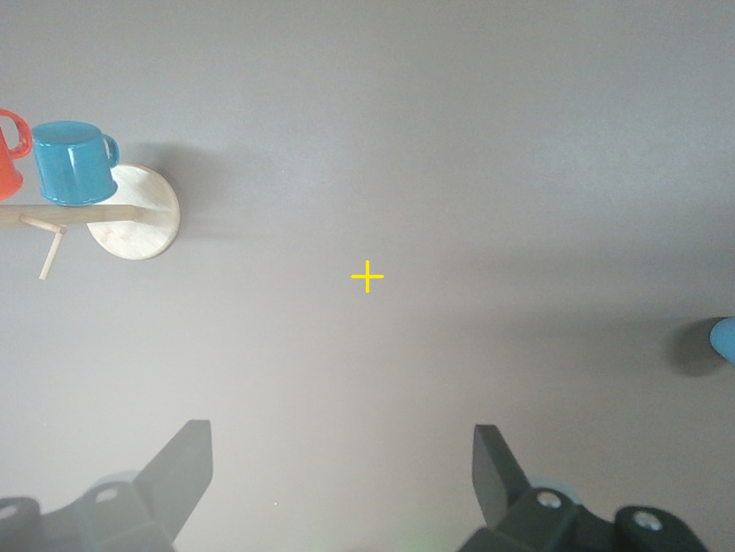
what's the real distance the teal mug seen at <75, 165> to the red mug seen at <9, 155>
3.5 in
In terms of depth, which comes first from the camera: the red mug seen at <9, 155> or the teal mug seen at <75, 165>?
the red mug
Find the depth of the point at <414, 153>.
23.4 in
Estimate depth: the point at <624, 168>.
23.2 in
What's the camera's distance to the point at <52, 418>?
26.6 in
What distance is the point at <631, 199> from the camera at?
23.5 in
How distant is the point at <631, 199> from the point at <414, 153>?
11.8 in
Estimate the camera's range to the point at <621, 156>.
23.1 in
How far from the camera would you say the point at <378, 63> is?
22.7 in
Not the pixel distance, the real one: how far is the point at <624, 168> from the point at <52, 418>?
35.7 in
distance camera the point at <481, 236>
24.1 in
